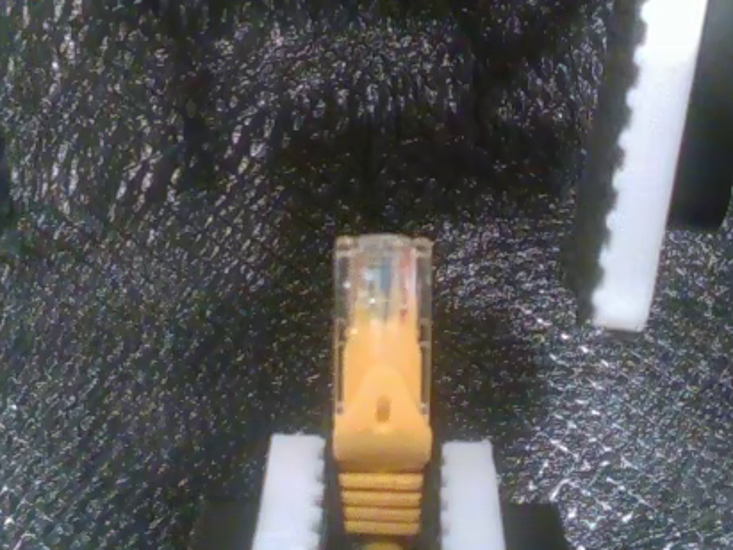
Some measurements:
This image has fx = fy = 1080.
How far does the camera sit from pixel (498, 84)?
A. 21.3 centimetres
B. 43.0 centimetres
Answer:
B.
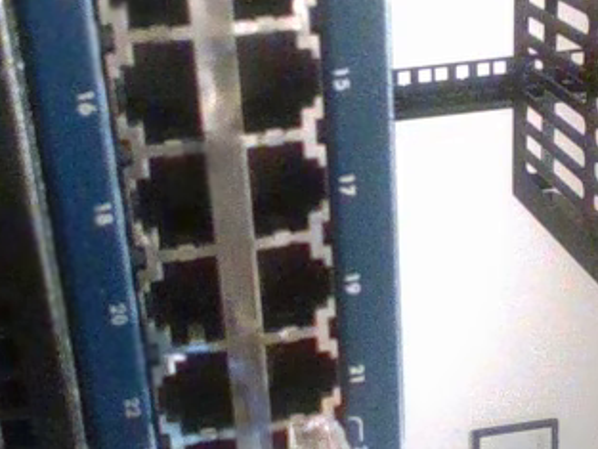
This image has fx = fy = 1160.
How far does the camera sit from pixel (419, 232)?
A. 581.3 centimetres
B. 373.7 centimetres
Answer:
B.
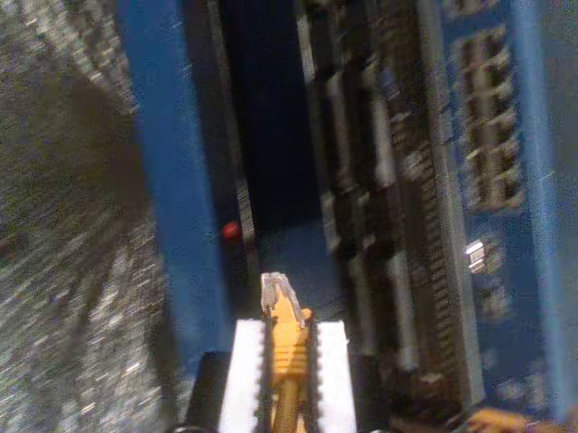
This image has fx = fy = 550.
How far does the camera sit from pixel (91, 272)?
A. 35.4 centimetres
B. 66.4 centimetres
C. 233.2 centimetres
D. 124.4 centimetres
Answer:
A.
